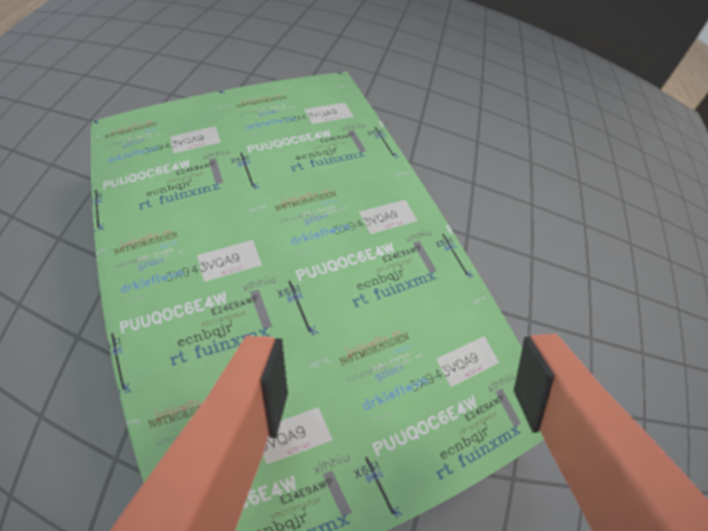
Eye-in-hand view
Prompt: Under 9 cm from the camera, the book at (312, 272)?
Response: Nope

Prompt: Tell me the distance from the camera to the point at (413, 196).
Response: The image puts the point at (413, 196) at a depth of 17.9 cm.

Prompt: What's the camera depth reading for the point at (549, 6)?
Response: Relative to the camera, the point at (549, 6) sits at a depth of 45.6 cm.

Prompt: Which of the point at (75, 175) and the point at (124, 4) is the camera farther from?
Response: Comparing how far the point at (75, 175) and the point at (124, 4) are from the camera, the farther is the point at (124, 4).

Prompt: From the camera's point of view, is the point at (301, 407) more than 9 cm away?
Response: Yep

